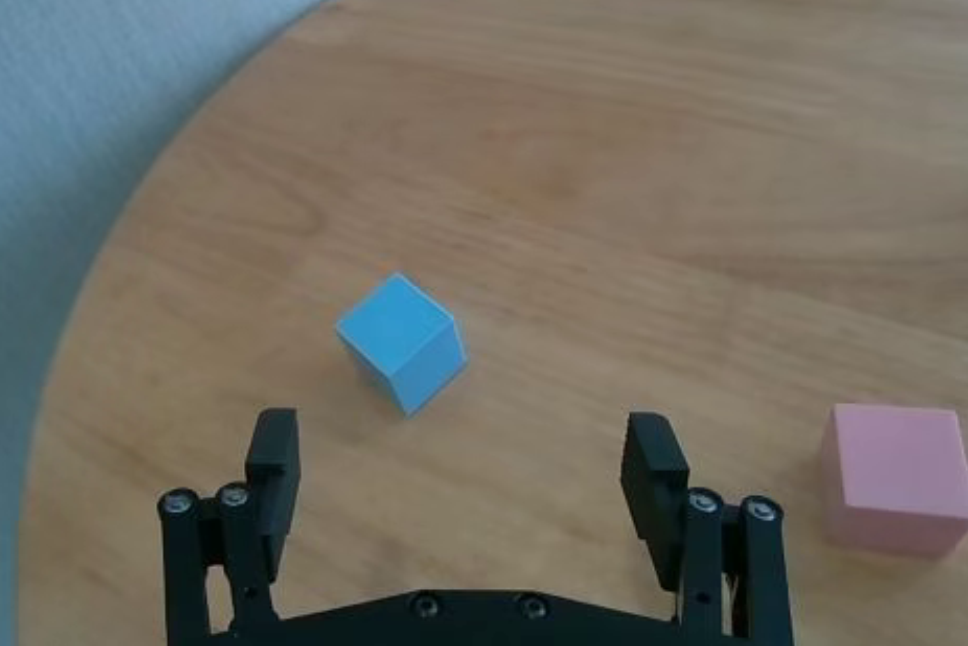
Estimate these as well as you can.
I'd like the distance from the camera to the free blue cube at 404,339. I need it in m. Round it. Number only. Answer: 0.27
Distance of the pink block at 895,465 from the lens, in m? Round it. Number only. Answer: 0.22
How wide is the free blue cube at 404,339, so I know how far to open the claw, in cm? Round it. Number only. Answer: 4
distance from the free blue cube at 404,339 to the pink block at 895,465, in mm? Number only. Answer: 146
